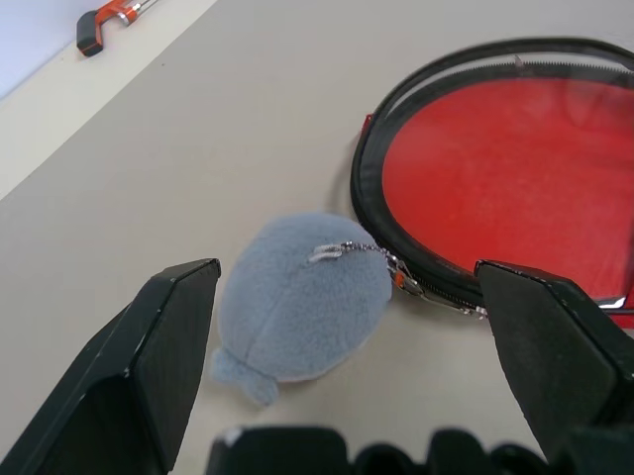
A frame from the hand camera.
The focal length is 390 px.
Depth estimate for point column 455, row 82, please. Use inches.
9.7

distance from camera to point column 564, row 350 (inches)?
2.7

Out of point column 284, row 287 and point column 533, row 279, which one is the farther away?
point column 284, row 287

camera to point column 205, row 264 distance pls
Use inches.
3.8

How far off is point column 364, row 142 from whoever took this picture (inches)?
9.5

